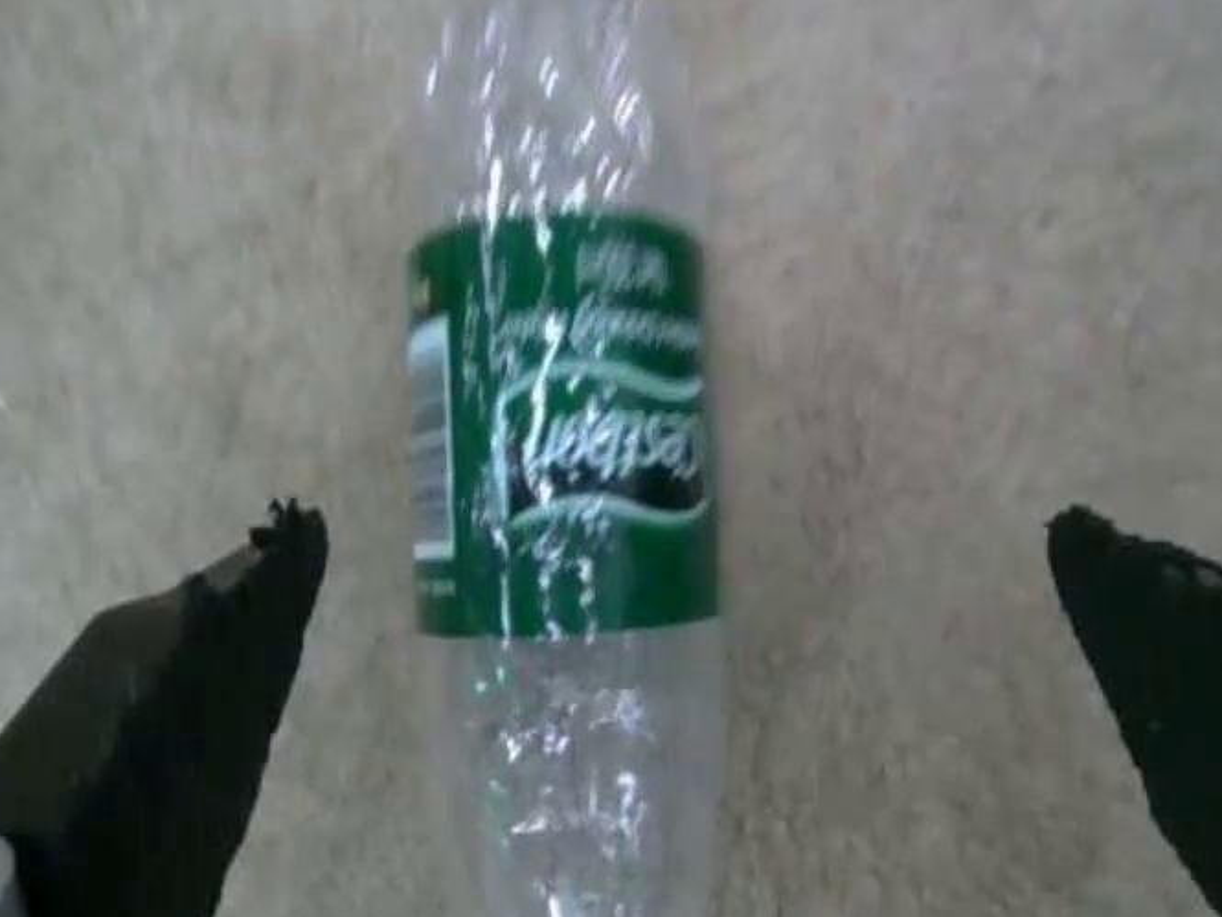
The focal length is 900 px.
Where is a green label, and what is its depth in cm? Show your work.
Location: (559, 429)
Opposite edges: (413, 433), (706, 419)
Size in the image = sqrt((706 - 413)^2 + (433 - 419)^2) = 293 px
Physical size: about 5.0 cm
Distance from the camera = focal length * physical size / size in the image = 900 * 5.0 / 293 = 15.4 cm
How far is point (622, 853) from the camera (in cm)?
16.0
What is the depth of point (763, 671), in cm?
19.8
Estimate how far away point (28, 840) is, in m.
0.069
